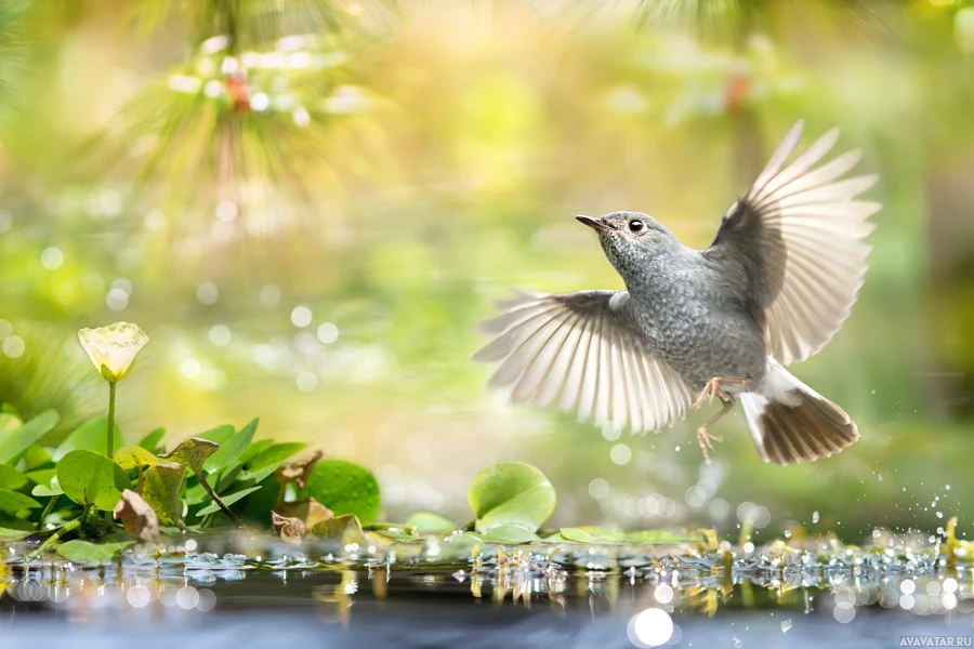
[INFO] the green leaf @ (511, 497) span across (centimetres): 3.1
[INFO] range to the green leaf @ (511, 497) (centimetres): 50.4
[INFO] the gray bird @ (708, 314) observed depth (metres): 0.480
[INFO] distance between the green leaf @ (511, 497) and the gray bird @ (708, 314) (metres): 0.093
